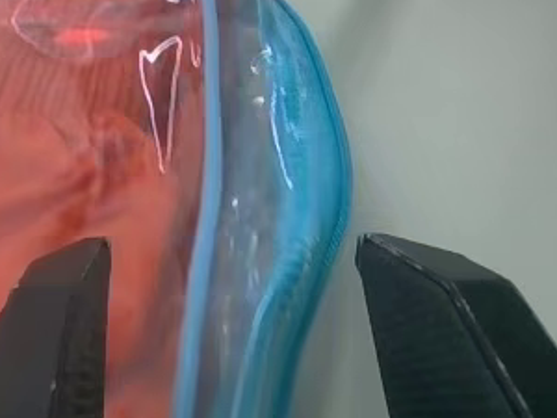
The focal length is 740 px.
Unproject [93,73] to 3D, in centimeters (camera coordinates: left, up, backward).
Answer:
(4.7, 3.4, -18.2)

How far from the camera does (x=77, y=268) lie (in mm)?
82

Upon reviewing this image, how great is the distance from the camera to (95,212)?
153 millimetres

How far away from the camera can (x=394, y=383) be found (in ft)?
0.301

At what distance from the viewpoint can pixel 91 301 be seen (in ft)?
0.267

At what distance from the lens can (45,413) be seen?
2.40 inches

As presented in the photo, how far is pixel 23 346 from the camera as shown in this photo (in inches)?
2.67

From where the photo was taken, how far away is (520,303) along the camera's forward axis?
0.080 meters

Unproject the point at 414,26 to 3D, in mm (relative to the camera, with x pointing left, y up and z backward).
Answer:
(-43, 59, -246)

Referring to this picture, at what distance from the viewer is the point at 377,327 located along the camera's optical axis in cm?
10.0

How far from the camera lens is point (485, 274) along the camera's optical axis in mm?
85

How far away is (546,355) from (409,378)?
0.018 metres

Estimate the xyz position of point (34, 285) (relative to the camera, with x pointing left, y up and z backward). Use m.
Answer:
(0.027, -0.008, -0.077)
